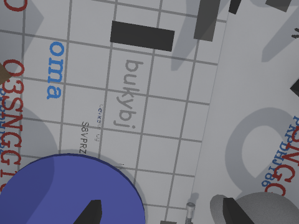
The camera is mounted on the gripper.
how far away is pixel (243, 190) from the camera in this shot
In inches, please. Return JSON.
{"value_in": 7.7}
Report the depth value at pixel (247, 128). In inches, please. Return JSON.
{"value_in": 7.2}
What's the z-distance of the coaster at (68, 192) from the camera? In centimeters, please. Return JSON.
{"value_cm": 18.5}
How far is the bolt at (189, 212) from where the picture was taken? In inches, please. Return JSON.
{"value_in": 7.5}
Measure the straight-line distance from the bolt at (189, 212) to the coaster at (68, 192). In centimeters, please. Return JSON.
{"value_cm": 8.2}
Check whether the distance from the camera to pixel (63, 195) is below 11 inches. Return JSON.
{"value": true}
